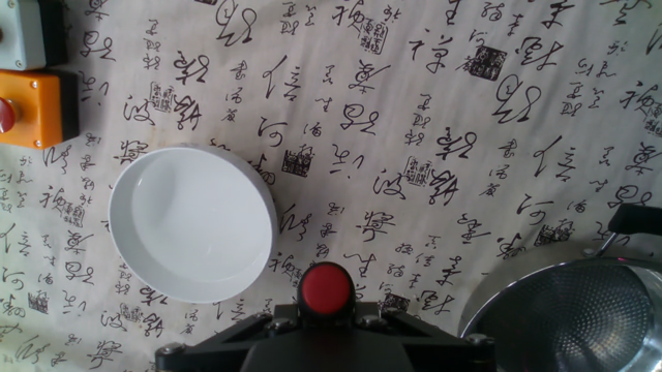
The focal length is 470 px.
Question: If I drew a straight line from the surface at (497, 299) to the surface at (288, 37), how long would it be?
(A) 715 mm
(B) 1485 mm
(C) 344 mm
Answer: C

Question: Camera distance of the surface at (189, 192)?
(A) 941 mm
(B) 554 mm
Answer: B

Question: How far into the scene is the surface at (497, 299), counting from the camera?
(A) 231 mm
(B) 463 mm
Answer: B

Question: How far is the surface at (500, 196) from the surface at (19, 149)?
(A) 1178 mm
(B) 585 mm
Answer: B

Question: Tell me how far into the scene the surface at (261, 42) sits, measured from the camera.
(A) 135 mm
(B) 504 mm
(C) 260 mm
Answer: B

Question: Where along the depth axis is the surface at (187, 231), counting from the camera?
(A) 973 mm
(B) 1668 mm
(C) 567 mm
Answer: C

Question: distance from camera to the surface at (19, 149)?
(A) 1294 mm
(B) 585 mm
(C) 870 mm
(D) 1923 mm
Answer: B

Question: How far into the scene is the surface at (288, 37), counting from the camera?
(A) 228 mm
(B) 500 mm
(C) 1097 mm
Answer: B

